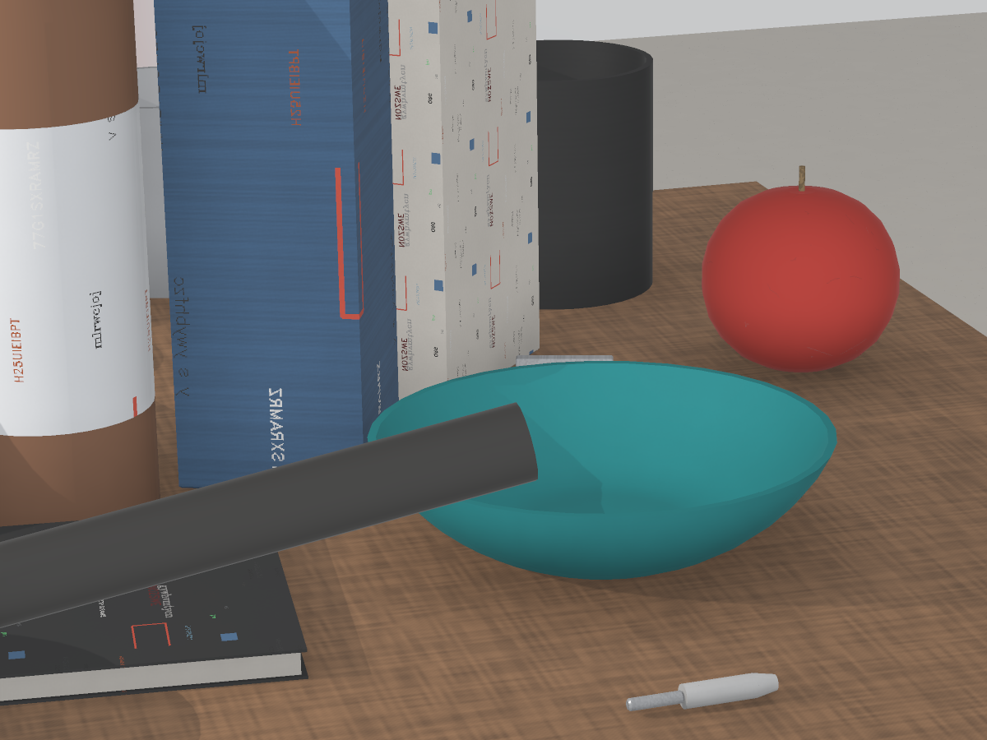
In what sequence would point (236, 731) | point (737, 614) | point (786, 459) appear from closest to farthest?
point (236, 731)
point (737, 614)
point (786, 459)

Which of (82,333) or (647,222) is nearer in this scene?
(82,333)

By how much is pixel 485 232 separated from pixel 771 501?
0.832 ft

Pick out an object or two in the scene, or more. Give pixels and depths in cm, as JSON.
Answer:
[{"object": "plug", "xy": [710, 692], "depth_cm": 89.5}]

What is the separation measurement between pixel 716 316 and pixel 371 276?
0.178 m

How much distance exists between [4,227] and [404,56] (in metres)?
0.199

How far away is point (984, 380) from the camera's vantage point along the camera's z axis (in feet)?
3.917

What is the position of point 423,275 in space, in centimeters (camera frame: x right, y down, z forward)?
(-2.8, -3.7, 115.6)

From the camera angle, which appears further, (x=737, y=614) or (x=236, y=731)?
(x=737, y=614)

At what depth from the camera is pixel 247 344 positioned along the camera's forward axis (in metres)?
1.066

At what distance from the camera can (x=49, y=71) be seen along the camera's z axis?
3.240 feet

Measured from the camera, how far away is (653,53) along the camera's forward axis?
18.977ft

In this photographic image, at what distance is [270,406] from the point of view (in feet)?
3.519

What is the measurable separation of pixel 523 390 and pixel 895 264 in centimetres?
19.0

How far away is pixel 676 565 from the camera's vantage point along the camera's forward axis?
97.9 centimetres

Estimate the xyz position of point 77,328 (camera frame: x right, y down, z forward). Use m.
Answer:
(-0.144, -0.014, 1.017)

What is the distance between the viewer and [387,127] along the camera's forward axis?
1102 mm

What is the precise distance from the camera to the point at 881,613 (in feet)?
3.167
